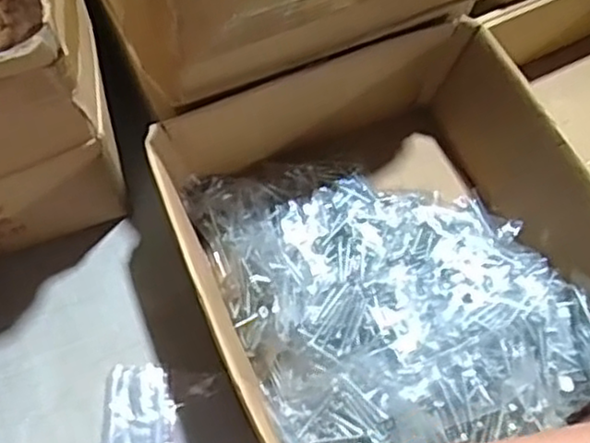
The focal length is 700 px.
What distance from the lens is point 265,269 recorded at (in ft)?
1.702

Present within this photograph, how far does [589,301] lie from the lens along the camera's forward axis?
51.4 cm

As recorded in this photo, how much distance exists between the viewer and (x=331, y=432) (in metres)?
0.452

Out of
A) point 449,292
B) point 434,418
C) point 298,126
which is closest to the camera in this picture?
point 434,418

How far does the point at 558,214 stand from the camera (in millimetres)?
523

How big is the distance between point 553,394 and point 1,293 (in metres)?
0.411

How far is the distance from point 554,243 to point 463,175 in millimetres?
107

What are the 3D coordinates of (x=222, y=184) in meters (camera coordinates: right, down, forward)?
(-0.059, -0.031, 0.570)

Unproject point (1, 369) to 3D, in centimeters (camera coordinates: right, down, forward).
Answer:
(-22.6, 11.4, 53.8)

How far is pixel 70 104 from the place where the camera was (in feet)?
1.432

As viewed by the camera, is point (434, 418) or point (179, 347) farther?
point (179, 347)

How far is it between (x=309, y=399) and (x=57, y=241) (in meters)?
0.239

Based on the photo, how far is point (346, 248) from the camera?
21.20 inches

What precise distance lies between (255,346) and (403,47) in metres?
0.256

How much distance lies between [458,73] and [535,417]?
0.269 meters

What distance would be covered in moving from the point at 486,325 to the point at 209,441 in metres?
0.222

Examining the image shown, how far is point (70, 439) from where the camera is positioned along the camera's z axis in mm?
519

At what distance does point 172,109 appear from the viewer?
1.662 ft

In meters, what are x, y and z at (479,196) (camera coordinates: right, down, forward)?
(0.155, -0.022, 0.599)

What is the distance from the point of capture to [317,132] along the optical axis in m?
0.582

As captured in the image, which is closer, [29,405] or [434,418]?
[434,418]

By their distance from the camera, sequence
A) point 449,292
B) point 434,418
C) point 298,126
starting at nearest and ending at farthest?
point 434,418 → point 449,292 → point 298,126
